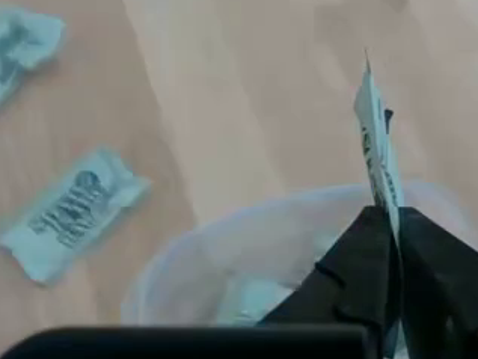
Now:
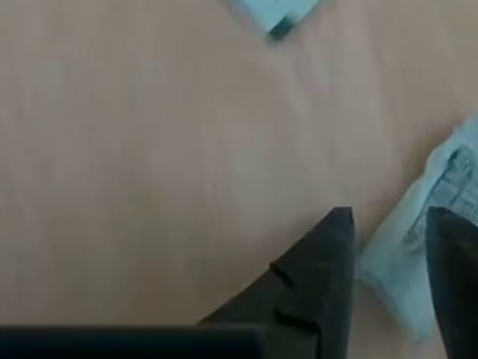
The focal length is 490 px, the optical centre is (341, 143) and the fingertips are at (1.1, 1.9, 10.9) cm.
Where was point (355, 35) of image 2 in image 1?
[30, 115]
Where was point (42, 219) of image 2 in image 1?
out of view
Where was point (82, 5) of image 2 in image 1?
out of view
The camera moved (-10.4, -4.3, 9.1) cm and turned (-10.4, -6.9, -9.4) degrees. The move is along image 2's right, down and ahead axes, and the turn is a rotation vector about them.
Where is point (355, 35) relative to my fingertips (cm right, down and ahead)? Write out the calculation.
Same point in image 1: (30, 115)
Lens distortion: small
Corrected for the turn = (30, 115) rotated by (10.4, 6.9, 9.4) degrees = (113, -16)
Parallax in x = 113 − 355 = -242 px
Pixels from centre = 113 − 341 = -228 px
Depth = (focal length × move right − pixels from centre × move ahead) ÷ parallax = (490 × (-10.4) − (-228) × 9.1) ÷ (-242) = (-5096 − (-2074.8)) ÷ (-242) = -3021.2 ÷ (-242) = 12.5 cm
Right of the camera = (x − centre x) × depth ÷ focal length = (355 − 341) × 12.5 ÷ 490 = 0.4 cm
Down from the camera = (y − centre y) × depth ÷ focal length = (35 − 143) × 12.5 ÷ 490 = -2.8 cm
Offset = (right, down, depth) − fingertips = (0.4, -2.8, 12.5) − (1.1, 1.9, 10.9) = (-0.7, -4.7, 1.6) cm
Would the fingertips close on that exact spot? no
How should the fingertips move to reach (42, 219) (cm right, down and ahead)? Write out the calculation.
Same point in image 1: out of view, so can't triangulate
Depth ≈ 9.1 cm
Right of the camera = (x − centre x) × depth ÷ focal length = (42 − 341) × 9.1 ÷ 490 = -5.6 cm
Down from the camera = (y − centre y) × depth ÷ focal length = (219 − 143) × 9.1 ÷ 490 = 1.4 cm
Offset = (right, down, depth) − fingertips = (-5.6, 1.4, 9.1) − (1.1, 1.9, 10.9) = (-6.7, -0.5, -1.8) cm
Would the fingertips close on that exact spot? no
